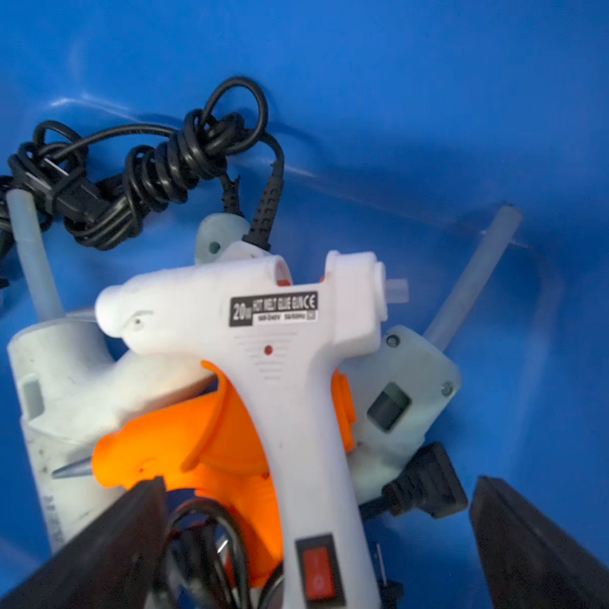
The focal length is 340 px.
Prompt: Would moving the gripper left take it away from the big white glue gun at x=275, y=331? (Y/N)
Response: N

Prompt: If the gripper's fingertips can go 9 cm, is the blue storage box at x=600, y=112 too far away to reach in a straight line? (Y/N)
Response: Y

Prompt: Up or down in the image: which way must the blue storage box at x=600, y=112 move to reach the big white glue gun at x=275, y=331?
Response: Down

